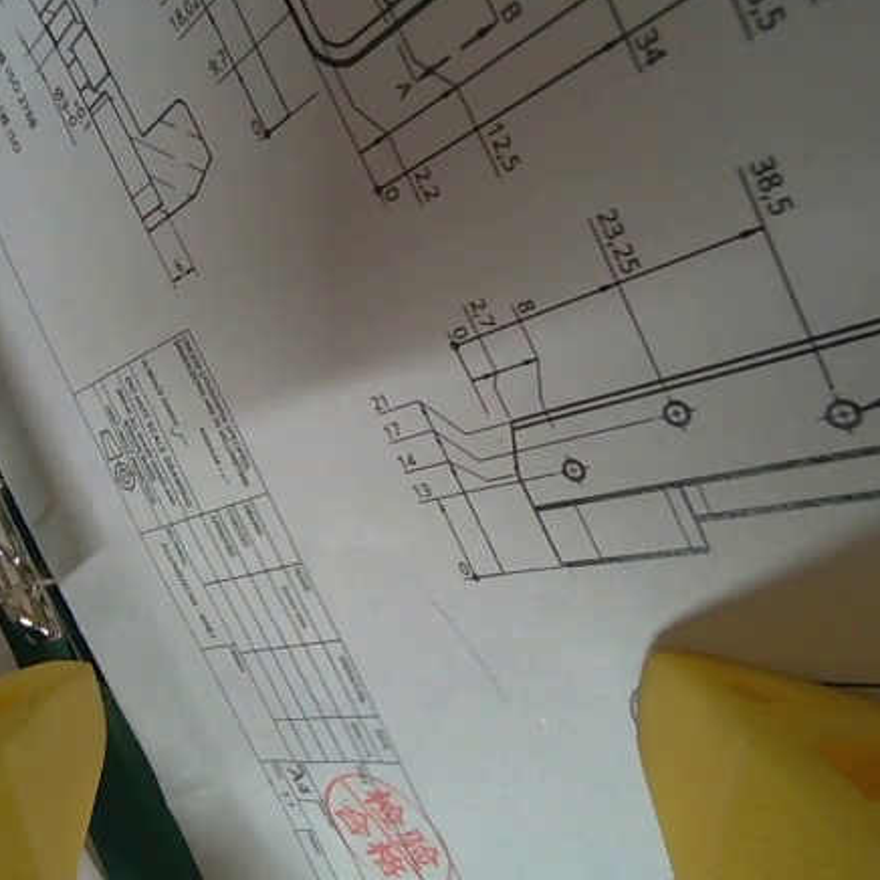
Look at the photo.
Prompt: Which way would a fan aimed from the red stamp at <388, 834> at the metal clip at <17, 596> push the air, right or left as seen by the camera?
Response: Left.

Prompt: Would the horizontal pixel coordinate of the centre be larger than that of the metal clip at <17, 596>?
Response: Yes.

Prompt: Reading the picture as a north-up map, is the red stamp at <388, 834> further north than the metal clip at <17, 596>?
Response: No.

